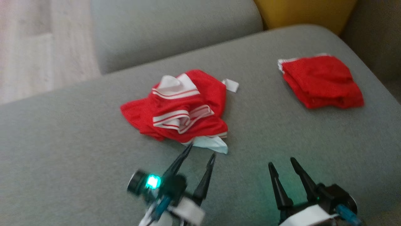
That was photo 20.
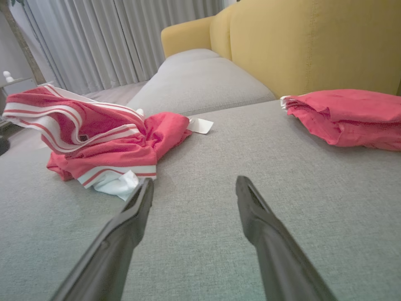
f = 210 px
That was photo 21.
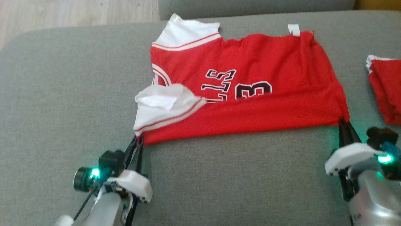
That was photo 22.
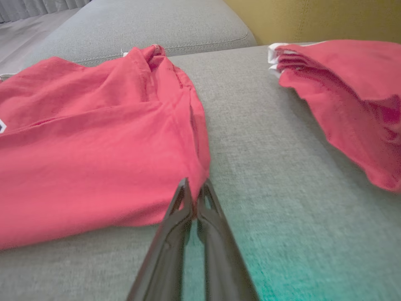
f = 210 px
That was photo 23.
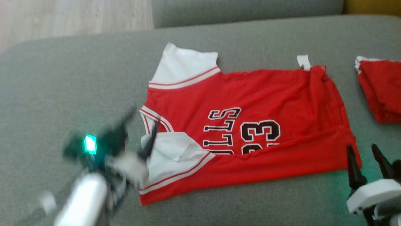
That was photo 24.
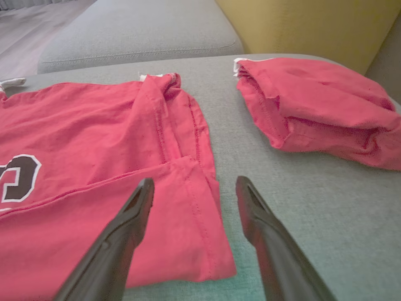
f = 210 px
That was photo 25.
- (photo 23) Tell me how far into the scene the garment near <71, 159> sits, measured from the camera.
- 0.122 meters
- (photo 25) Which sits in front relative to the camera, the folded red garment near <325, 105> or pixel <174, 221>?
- pixel <174, 221>
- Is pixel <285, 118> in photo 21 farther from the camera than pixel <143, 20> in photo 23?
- no
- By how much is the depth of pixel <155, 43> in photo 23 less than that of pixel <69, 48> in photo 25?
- 0.075 meters
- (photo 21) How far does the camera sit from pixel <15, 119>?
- 0.215 meters
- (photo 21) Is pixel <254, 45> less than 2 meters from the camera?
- yes
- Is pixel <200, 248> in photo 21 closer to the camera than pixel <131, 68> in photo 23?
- yes
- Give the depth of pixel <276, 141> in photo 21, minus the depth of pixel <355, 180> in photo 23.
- 0.169 meters
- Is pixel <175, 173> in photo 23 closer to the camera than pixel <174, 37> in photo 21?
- yes
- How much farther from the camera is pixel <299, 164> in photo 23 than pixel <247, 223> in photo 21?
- 0.046 meters
